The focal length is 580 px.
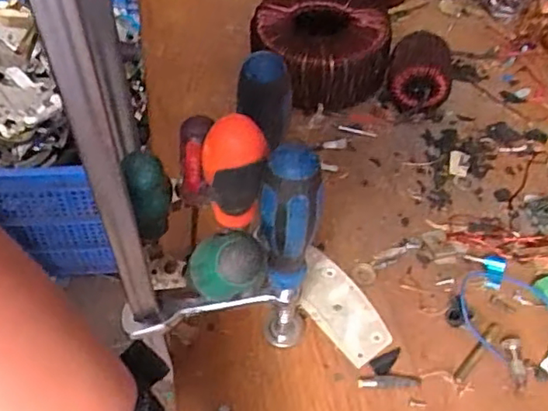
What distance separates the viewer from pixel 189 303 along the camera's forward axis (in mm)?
369

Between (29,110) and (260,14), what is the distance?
0.541 m

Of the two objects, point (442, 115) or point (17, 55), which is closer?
point (442, 115)

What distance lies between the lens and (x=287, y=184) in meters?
0.279

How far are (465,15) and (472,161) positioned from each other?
0.816 feet

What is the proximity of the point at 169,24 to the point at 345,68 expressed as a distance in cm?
26.4

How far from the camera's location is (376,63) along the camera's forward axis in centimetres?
57.4

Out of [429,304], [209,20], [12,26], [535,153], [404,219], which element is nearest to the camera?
[429,304]

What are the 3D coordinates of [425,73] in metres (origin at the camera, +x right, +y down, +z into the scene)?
(0.143, -0.125, 0.548)

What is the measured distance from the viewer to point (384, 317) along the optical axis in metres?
0.437

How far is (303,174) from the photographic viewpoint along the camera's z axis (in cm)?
27.7

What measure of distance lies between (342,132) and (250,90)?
0.795 feet

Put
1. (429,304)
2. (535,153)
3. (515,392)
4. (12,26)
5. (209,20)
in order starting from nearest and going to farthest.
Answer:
(515,392) → (429,304) → (535,153) → (209,20) → (12,26)

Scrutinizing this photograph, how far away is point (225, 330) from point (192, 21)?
41.4 cm

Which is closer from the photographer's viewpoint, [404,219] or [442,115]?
[404,219]

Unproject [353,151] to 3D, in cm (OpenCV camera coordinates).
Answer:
(7.5, -5.1, 54.8)

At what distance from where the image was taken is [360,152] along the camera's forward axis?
549 mm

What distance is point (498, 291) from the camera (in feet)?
1.477

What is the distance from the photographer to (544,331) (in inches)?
16.94

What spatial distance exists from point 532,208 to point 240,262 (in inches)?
13.54

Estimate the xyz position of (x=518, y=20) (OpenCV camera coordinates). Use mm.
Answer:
(283, -215, 676)

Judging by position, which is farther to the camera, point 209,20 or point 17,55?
point 17,55

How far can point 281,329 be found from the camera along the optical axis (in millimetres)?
420
